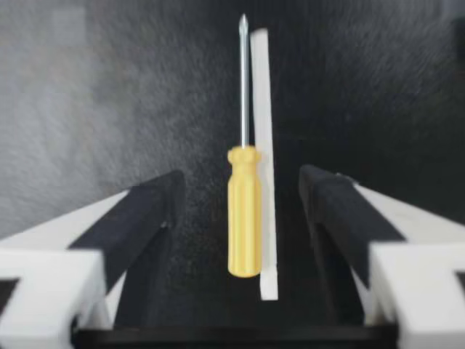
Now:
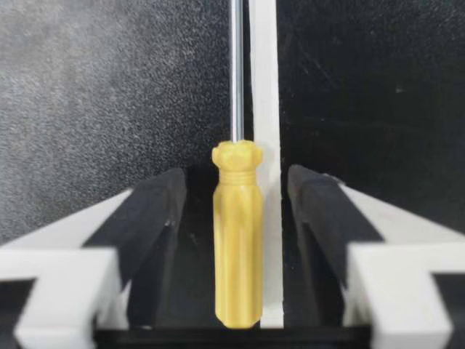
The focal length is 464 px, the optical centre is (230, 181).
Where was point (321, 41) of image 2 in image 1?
[295, 82]
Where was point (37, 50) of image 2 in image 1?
[115, 87]
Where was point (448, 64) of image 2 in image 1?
[376, 95]
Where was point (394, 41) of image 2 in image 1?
[340, 82]
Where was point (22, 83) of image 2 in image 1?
[103, 107]
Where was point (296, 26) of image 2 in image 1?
[279, 73]
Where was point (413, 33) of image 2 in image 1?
[352, 77]
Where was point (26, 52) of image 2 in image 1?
[108, 88]
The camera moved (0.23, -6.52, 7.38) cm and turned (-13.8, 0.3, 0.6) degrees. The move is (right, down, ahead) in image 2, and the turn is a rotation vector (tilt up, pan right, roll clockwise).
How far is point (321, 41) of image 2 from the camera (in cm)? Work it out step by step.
Same point in image 1: (295, 82)
Lens distortion: small
With the camera's turn undone = (295, 82) rotated by (13.8, -0.3, -0.6) degrees = (296, -44)
Disparity in y = -44 − 41 = -85 px
Pixels from centre = -44 − 181 = -225 px
Depth = (focal length × move down − pixels from centre × move ahead) / disparity = (464 × (-6.52) − (-225) × 7.38) / (-85) = (-3025.28 − (-1660.5)) / (-85) = -1364.78 / (-85) = 16.1 cm
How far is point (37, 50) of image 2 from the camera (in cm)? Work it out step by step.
Same point in image 1: (115, 87)
Lens distortion: small
With the camera's turn undone = (115, 87) rotated by (13.8, -0.3, -0.6) degrees = (101, -37)
Disparity in y = -37 − 50 = -87 px
Pixels from centre = -37 − 181 = -218 px
Depth = (focal length × move down − pixels from centre × move ahead) / disparity = (464 × (-6.52) − (-218) × 7.38) / (-87) = (-3025.28 − (-1608.84)) / (-87) = -1416.44 / (-87) = 16.3 cm
